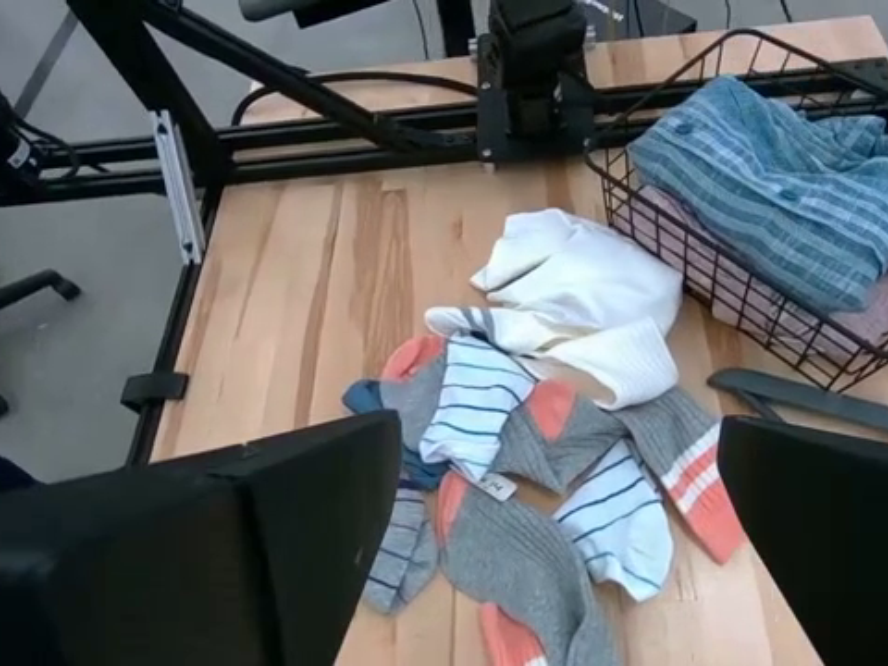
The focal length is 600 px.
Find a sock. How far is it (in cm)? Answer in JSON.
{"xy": [613, 520], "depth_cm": 44.1}
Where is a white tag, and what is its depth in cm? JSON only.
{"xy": [494, 483], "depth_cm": 46.4}
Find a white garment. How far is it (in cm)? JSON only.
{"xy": [589, 295], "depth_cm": 50.7}
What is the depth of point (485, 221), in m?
0.619
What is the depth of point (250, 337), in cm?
57.7
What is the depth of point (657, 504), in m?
0.444
